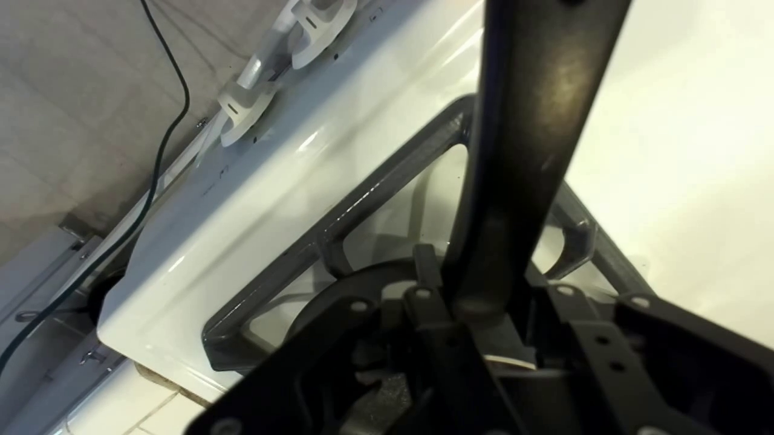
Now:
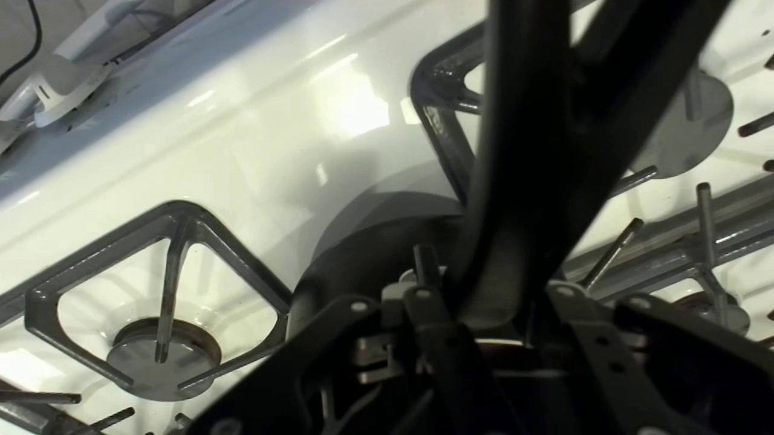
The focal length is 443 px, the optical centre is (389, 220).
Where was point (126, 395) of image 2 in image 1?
hidden
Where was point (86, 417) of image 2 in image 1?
hidden
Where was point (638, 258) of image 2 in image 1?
out of view
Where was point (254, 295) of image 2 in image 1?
hidden
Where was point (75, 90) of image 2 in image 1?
[336, 17]
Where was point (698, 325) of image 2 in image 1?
on the gripper
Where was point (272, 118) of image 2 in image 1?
out of view
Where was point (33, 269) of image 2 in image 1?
[319, 212]
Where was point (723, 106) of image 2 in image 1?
out of view
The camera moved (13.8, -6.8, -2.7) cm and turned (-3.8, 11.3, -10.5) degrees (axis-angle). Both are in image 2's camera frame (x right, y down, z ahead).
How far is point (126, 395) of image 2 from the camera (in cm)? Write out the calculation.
In image 1: hidden, so can't triangulate
Estimated depth ≈ 37.6 cm
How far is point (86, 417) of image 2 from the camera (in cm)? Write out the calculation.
In image 1: hidden, so can't triangulate
Estimated depth ≈ 39.1 cm
